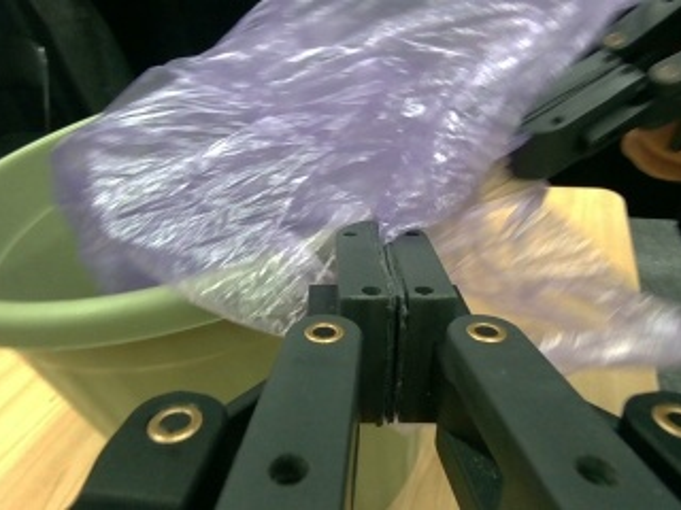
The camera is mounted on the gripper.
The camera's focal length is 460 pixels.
estimated depth of the point at <1, 69>:
183.7 centimeters
the point at <369, 81> observed depth:
14.8 centimeters
depth reading for the point at <482, 230>:
13.1 centimeters
